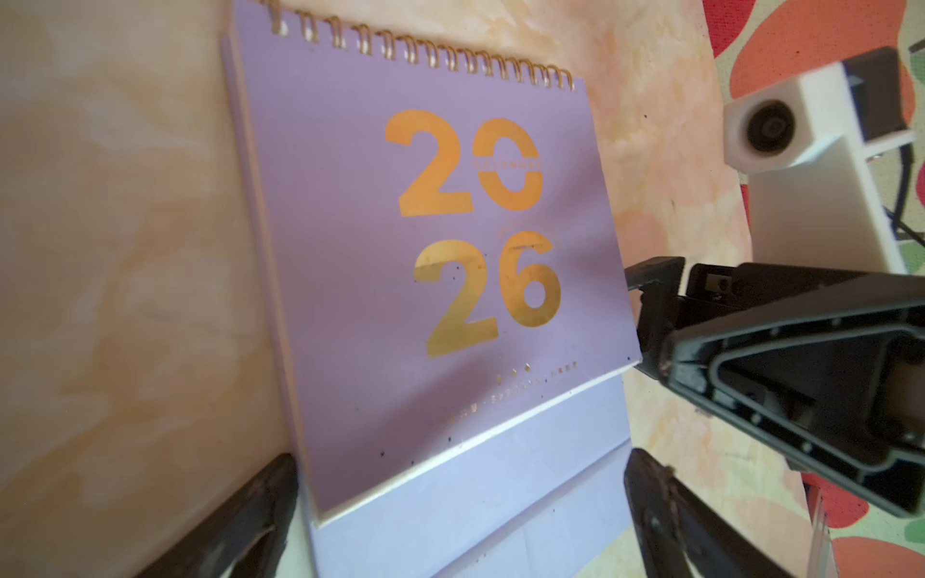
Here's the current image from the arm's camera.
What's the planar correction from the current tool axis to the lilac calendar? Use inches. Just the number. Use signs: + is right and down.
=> (-0.1, -1.1)
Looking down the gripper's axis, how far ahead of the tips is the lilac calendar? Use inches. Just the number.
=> 1.3
